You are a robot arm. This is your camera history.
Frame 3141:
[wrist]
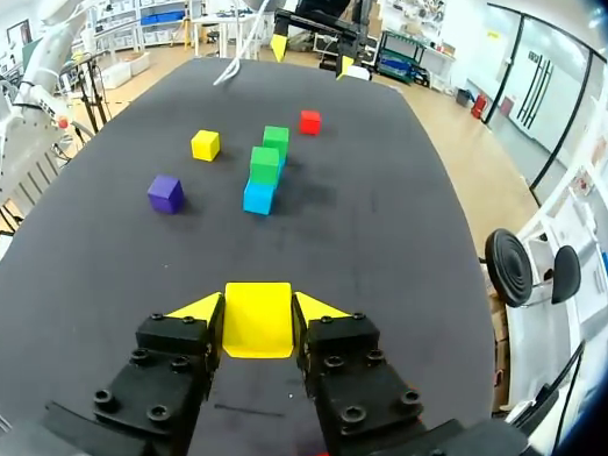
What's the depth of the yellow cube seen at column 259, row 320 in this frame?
9.9 cm
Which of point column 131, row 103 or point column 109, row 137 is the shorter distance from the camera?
Point column 109, row 137
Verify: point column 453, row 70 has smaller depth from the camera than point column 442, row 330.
No
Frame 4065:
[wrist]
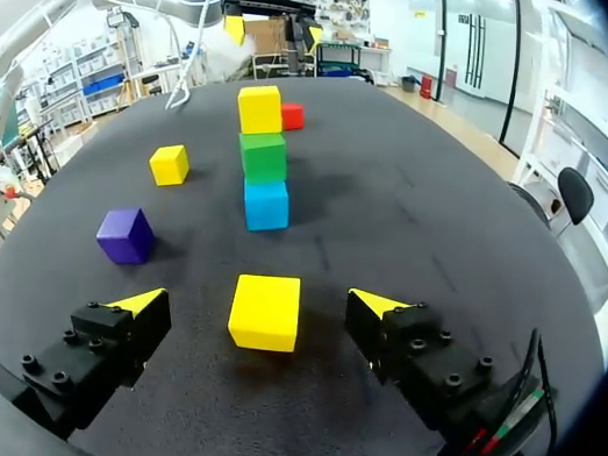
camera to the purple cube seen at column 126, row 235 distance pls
12.9 cm
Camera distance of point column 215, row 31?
276.3 cm
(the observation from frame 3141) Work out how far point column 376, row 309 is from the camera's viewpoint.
23.8 cm
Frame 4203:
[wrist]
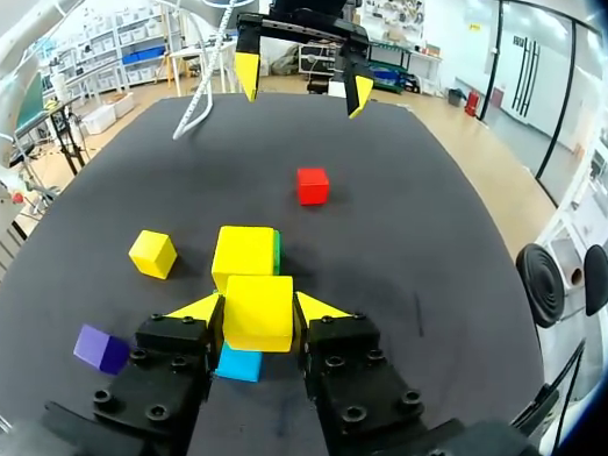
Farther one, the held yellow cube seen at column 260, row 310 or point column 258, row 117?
Point column 258, row 117
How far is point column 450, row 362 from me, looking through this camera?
16.3 cm
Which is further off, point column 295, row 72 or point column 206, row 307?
Point column 295, row 72
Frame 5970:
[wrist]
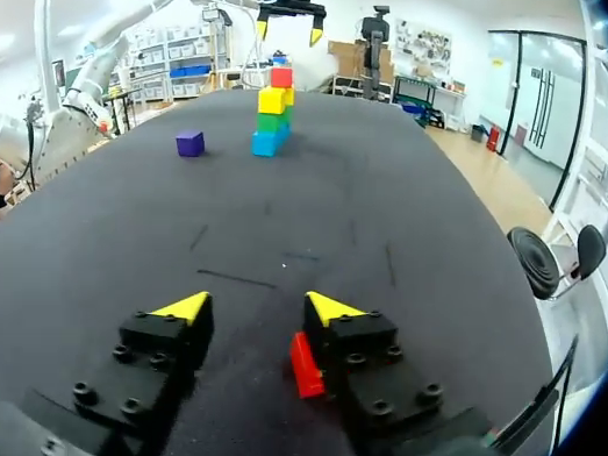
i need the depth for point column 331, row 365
7.5 cm
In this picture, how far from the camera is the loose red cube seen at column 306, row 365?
10.3 cm
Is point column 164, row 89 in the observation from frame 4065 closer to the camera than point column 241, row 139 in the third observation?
No
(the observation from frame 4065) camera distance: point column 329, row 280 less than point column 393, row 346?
No
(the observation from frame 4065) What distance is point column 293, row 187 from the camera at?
22.1 cm
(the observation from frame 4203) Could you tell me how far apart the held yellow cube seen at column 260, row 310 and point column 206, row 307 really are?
2.2 cm
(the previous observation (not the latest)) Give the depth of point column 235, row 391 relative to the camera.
14.2 cm
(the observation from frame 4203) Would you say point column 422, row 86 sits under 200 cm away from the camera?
No
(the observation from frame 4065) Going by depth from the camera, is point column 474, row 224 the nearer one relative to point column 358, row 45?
Yes
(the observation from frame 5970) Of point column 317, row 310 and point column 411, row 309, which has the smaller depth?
Point column 317, row 310
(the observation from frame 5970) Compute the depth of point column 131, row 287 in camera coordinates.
14.4 cm
